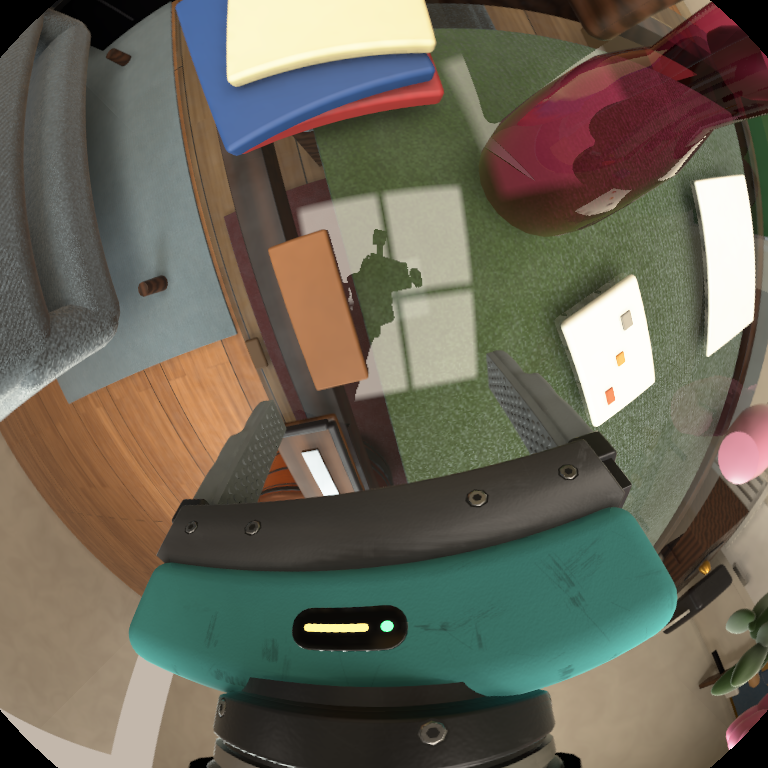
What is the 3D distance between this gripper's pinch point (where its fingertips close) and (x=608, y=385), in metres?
0.343

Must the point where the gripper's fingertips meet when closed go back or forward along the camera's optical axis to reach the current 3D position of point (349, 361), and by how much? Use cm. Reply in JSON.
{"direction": "forward", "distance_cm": 15.9}

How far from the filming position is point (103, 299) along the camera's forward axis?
0.626 metres

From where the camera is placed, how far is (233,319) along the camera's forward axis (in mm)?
1072

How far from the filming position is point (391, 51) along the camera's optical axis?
0.135 meters

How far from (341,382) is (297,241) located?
0.499ft

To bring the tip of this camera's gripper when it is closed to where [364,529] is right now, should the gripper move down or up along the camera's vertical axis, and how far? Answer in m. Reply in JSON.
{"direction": "down", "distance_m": 0.024}

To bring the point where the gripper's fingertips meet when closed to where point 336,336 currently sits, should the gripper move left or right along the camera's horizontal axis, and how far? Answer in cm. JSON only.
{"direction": "left", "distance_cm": 4.6}

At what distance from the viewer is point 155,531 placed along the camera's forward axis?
1793 millimetres

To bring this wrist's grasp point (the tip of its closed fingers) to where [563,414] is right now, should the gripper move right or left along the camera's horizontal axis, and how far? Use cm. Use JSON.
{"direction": "right", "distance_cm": 6.1}

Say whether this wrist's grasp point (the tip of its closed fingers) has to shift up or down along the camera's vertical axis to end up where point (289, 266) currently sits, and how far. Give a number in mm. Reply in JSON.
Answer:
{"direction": "up", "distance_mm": 117}

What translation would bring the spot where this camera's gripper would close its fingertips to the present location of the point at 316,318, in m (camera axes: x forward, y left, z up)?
(0.137, 0.065, 0.069)

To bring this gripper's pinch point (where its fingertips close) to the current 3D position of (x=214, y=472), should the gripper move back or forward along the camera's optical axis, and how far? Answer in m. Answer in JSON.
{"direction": "back", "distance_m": 0.049}

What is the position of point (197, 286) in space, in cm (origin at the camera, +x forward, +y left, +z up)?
(98.9, 72.8, 38.0)

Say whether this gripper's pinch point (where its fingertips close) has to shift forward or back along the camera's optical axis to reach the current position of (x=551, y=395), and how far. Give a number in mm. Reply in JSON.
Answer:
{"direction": "back", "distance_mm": 54}

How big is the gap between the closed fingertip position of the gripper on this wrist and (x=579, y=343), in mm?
275

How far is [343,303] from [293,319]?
5.3 centimetres

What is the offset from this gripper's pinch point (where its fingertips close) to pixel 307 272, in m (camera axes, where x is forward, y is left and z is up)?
(0.116, 0.071, 0.111)

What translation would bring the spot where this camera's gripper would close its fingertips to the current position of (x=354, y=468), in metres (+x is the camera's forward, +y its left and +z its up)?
(0.227, 0.036, -0.104)

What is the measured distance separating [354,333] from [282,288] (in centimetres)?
8.5
